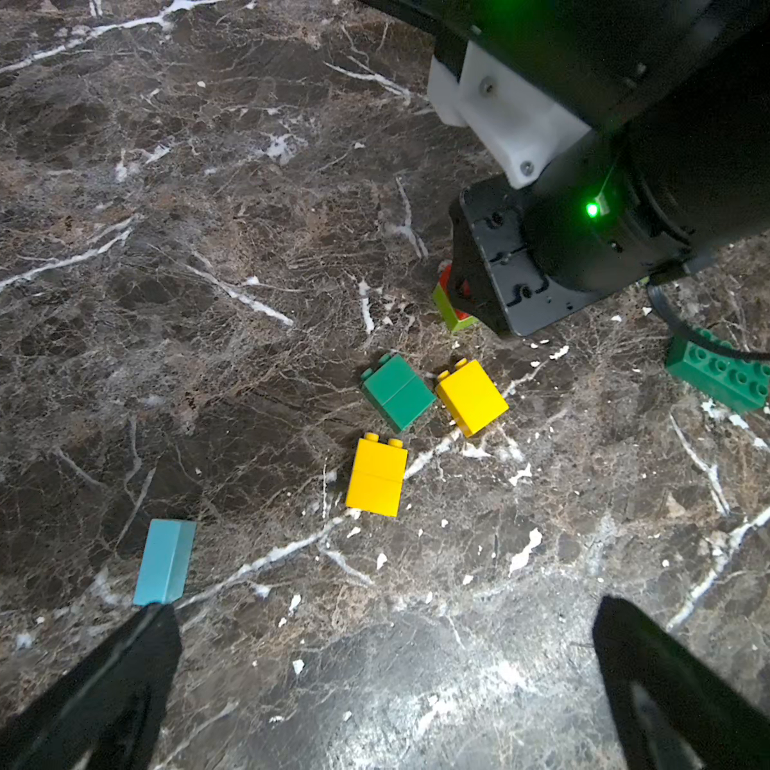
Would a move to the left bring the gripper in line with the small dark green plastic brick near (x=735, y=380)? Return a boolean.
False
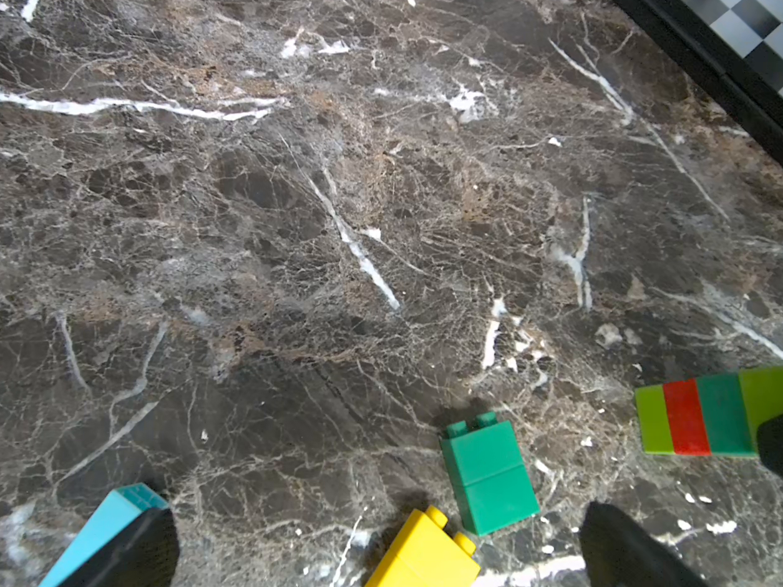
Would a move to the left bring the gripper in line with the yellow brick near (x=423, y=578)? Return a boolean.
False
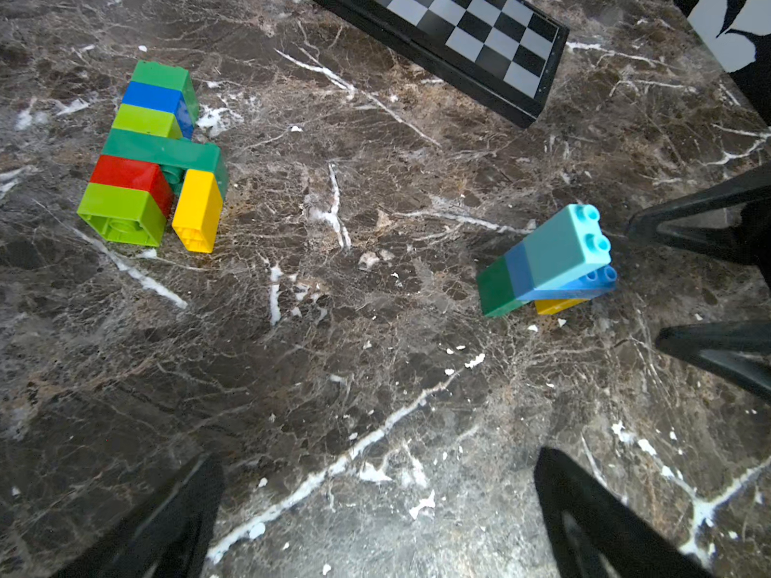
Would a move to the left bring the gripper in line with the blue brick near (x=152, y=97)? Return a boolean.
True
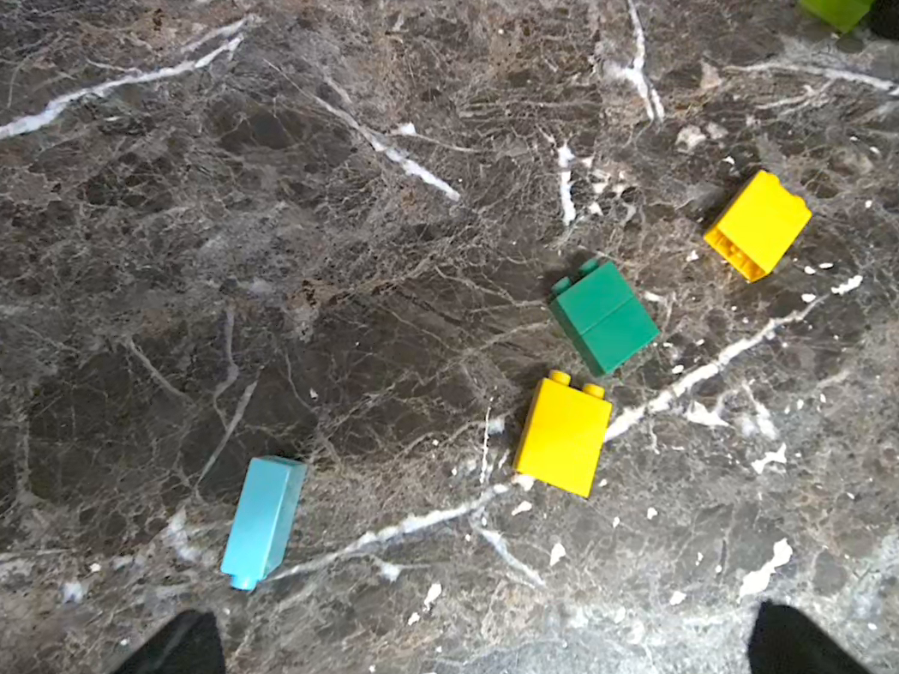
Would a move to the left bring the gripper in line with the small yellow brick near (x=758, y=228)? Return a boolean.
False
